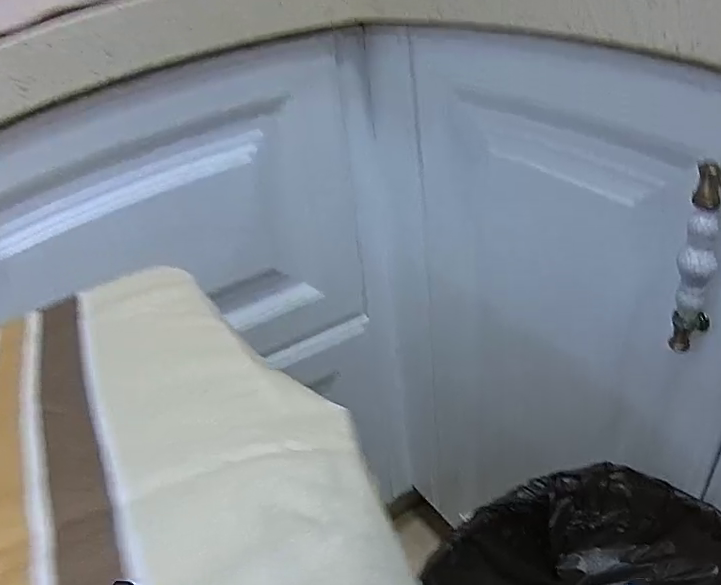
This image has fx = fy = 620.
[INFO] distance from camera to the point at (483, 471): 0.658 m
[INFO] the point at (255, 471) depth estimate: 0.219 m
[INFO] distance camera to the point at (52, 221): 0.463 m
